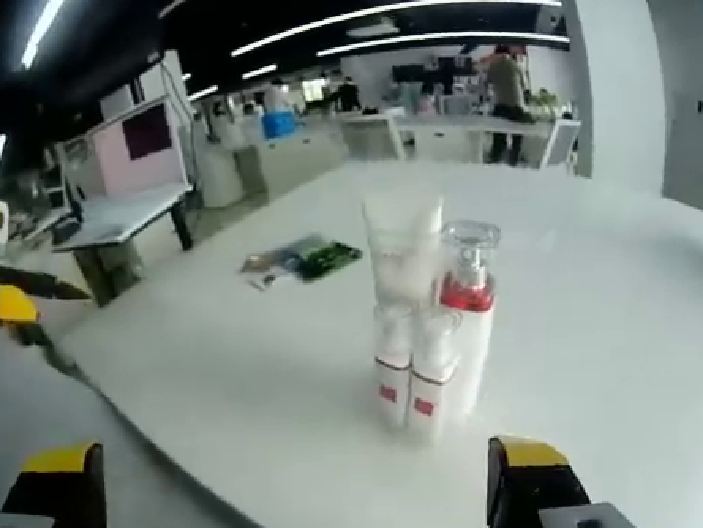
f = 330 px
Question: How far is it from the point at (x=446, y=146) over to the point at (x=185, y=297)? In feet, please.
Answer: about 7.6 feet

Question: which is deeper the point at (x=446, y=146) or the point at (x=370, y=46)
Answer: the point at (x=370, y=46)

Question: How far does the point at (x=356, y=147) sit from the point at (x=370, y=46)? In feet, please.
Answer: about 11.2 feet

